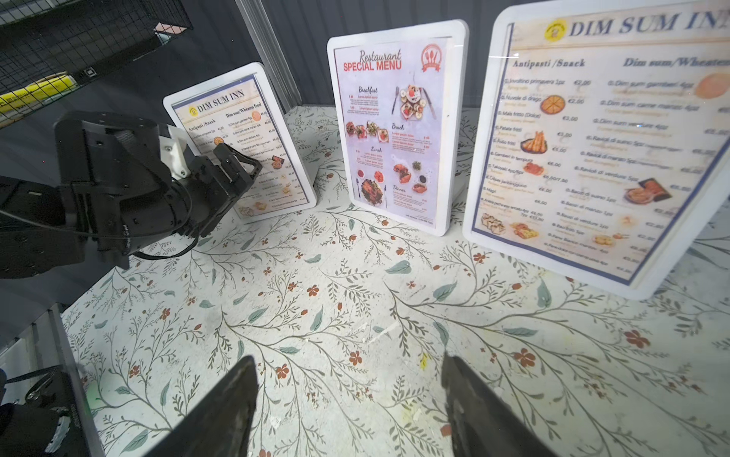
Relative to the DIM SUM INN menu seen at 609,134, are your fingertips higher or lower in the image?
Lower
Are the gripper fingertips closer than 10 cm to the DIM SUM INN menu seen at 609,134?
No
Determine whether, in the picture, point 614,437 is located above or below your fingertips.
Below
